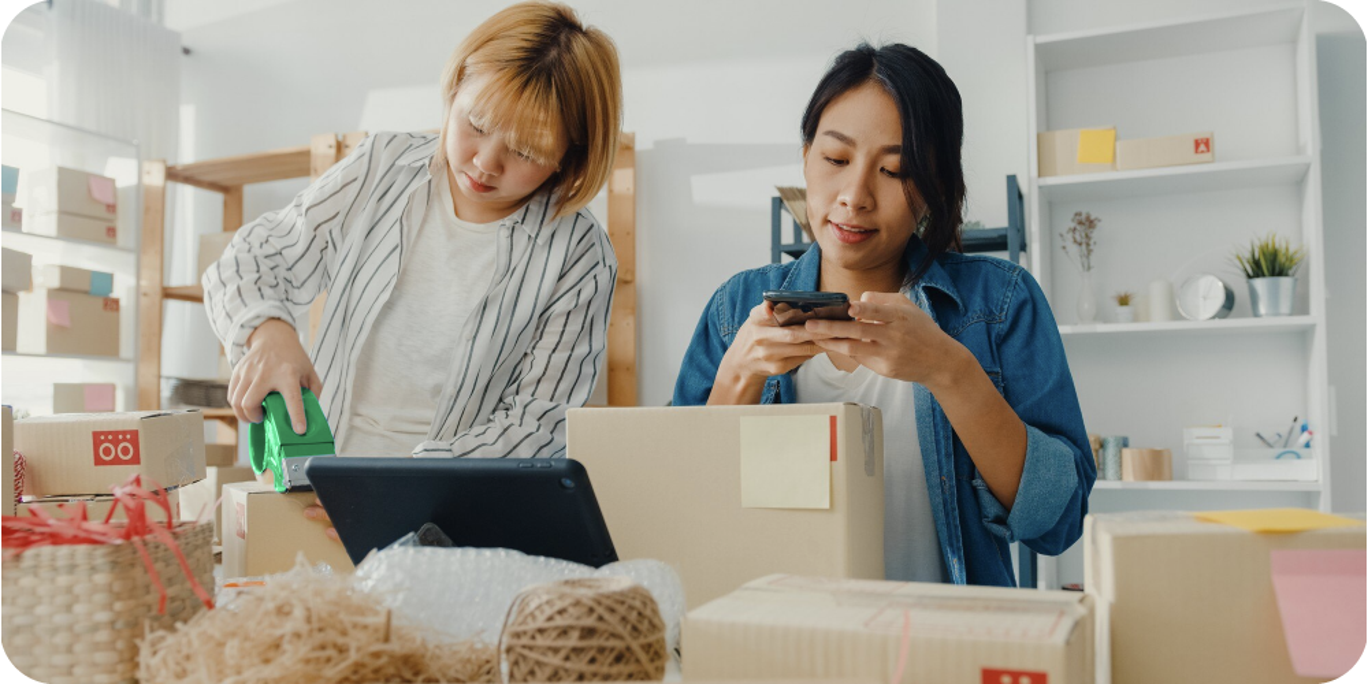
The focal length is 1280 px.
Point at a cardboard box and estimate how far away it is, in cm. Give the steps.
Position in the image: (703, 491)
Edges: (569, 456), (881, 516)
Apparent span = sqrt((881 - 569)^2 + (516 - 456)^2) = 318 px
Actual span: about 26.9 cm
Distance from the camera = focal length * actual span / apparent span = 1280 * 26.9 / 318 = 108.3 cm
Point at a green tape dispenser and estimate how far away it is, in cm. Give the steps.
Position in the image: (287, 443)
Edges: (275, 490), (303, 390)
Apparent span = sqrt((303 - 275)^2 + (490 - 390)^2) = 104 px
Actual span: about 10.5 cm
Distance from the camera = focal length * actual span / apparent span = 1280 * 10.5 / 104 = 129.2 cm
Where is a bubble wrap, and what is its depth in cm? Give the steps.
Position in the image: (490, 587)
Edges: (356, 584), (681, 590)
Apparent span = sqrt((681 - 356)^2 + (590 - 584)^2) = 325 px
Actual span: about 23.6 cm
Distance from the camera = focal length * actual span / apparent span = 1280 * 23.6 / 325 = 92.9 cm
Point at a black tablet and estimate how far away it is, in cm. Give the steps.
Position in the image: (465, 505)
Edges: (315, 489), (602, 516)
Apparent span = sqrt((602 - 315)^2 + (516 - 489)^2) = 288 px
Actual span: about 23.3 cm
Distance from the camera = focal length * actual span / apparent span = 1280 * 23.3 / 288 = 103.6 cm
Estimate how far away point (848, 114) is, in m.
1.397
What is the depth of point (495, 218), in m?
1.632
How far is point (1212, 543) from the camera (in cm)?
85.5
